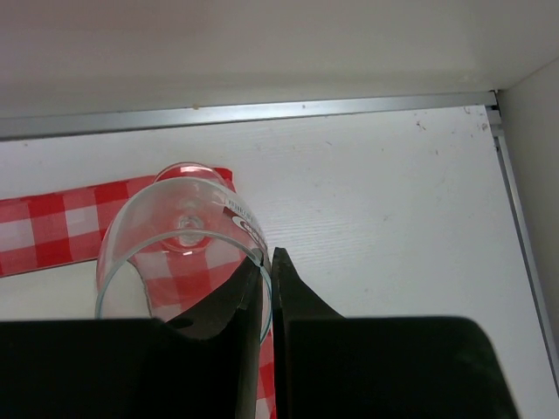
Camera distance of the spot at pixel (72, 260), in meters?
0.345 meters

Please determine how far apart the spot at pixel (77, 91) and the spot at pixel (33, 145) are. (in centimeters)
8.7 centimeters

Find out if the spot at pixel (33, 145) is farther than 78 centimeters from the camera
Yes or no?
no

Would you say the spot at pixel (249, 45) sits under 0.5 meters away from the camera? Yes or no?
yes

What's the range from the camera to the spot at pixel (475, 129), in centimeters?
48.4 centimeters

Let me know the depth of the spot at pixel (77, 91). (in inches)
13.4 inches

